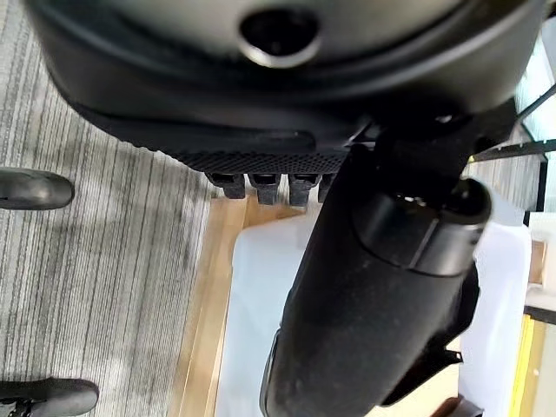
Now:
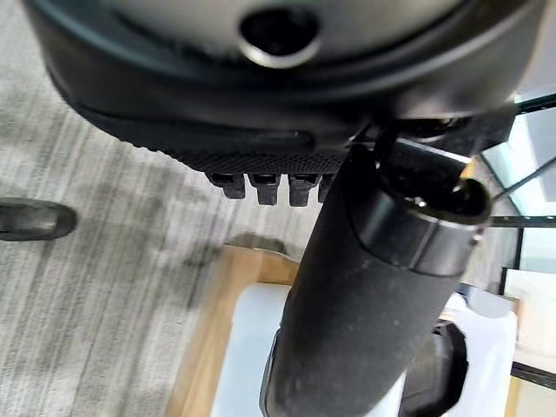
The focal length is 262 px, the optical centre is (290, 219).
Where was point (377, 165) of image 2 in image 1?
on the gripper
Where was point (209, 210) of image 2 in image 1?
hidden
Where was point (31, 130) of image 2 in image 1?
out of view
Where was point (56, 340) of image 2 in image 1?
[53, 302]
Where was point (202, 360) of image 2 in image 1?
[204, 313]
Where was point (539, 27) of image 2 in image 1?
on the gripper
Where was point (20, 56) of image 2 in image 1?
out of view
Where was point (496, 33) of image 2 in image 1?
on the gripper
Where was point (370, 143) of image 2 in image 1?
on the gripper
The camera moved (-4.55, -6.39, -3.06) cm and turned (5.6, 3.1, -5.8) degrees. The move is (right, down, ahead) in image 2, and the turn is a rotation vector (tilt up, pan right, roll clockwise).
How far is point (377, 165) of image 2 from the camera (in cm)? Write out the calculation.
In image 1: it moves with the camera, so can't triangulate
Estimated depth ~ 6.5 cm
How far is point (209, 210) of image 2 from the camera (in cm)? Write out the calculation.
In image 1: hidden, so can't triangulate
Estimated depth ~ 58.2 cm
